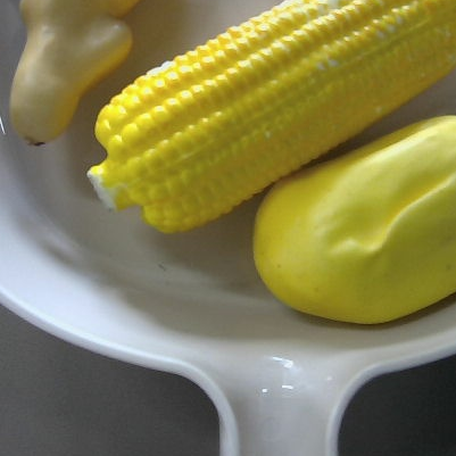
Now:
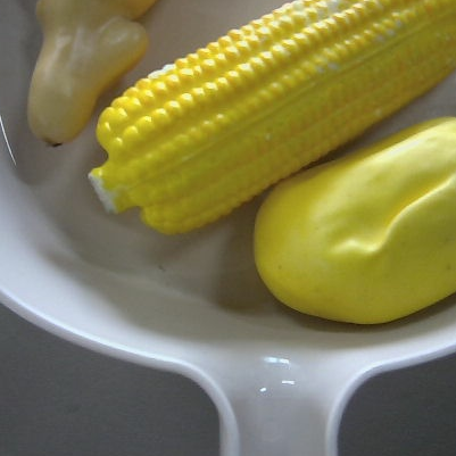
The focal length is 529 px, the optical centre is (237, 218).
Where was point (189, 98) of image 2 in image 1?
moved
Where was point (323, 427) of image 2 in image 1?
moved
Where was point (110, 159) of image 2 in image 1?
moved
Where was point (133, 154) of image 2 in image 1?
moved
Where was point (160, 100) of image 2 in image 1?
moved
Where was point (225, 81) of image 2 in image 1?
moved
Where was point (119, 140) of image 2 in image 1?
moved
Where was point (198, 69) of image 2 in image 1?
moved
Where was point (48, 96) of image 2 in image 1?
moved
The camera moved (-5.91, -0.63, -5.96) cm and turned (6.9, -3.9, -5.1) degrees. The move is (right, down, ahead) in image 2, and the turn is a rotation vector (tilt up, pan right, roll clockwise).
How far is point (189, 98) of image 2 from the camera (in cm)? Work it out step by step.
Same point in image 1: it moved, so can't triangulate
Estimated depth ~ 15.3 cm
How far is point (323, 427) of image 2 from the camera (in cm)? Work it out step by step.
Same point in image 1: it moved, so can't triangulate
Estimated depth ~ 13.7 cm
